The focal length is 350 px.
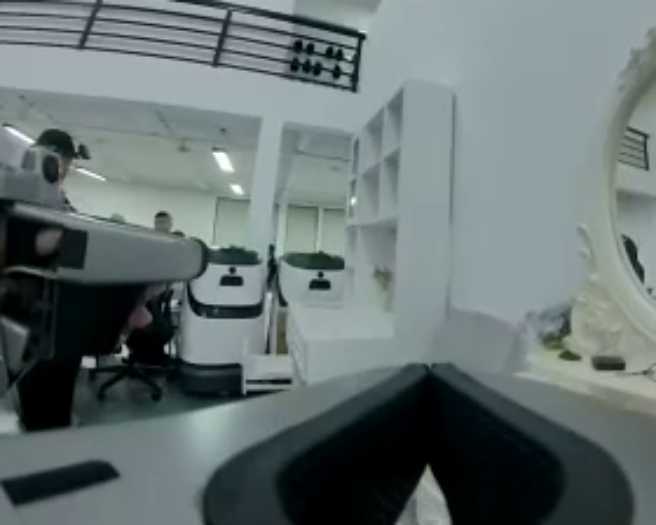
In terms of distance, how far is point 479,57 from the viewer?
1.211 metres

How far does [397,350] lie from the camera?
1438mm

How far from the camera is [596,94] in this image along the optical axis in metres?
0.649

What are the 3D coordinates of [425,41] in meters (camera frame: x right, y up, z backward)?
(0.533, 1.327, -1.802)

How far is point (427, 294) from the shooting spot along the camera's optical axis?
57.23 inches

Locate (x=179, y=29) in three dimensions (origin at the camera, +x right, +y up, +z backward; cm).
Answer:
(-191.1, 263.8, -367.7)

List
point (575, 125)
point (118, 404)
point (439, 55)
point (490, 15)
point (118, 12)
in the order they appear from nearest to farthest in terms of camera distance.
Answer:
point (575, 125)
point (490, 15)
point (439, 55)
point (118, 404)
point (118, 12)

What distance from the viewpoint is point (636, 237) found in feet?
1.893

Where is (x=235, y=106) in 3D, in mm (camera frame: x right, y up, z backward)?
(-1103, 1705, -3817)

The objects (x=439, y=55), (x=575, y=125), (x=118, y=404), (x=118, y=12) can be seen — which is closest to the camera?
(x=575, y=125)

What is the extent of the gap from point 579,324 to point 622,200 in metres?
0.314

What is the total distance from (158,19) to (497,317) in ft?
15.598

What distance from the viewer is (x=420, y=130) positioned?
144.4cm

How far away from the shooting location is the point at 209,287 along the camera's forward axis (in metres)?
2.748

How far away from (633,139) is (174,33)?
471.2 centimetres

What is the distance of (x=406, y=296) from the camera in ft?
4.735

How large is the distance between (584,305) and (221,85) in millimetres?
4181

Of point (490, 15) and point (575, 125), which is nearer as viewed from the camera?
point (575, 125)

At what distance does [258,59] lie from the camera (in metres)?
3.900

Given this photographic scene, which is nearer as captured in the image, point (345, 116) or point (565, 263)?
point (565, 263)

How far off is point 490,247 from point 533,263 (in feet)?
0.782

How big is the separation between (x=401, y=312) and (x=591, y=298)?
83.2 cm

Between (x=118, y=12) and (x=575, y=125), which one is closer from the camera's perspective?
(x=575, y=125)
